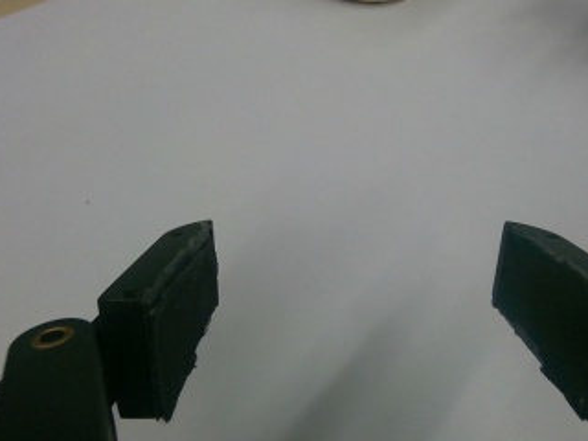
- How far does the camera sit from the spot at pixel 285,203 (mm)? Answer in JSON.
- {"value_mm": 203}
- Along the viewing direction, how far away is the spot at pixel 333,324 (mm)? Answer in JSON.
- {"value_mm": 165}
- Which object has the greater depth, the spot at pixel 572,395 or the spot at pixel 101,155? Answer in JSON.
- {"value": "spot at pixel 101,155"}
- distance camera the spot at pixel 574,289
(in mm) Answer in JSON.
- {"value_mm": 70}
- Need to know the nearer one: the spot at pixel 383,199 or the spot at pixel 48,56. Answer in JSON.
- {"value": "spot at pixel 383,199"}
